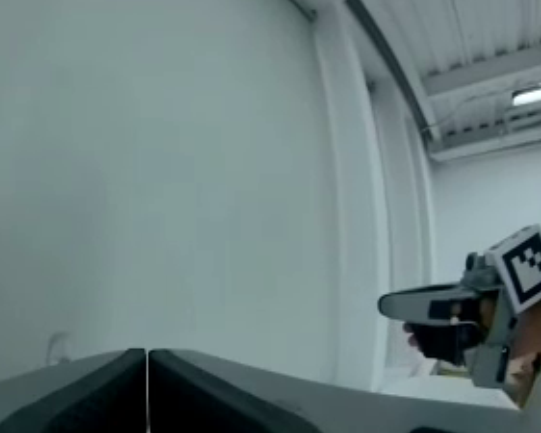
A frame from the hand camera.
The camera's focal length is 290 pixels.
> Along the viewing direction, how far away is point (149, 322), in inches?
21.0 inches
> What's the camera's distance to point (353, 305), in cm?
139.3 centimetres
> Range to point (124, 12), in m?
0.554 metres
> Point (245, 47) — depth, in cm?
97.6 centimetres
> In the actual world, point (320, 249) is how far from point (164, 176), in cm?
78.8 centimetres
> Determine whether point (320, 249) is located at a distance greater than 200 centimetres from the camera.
No
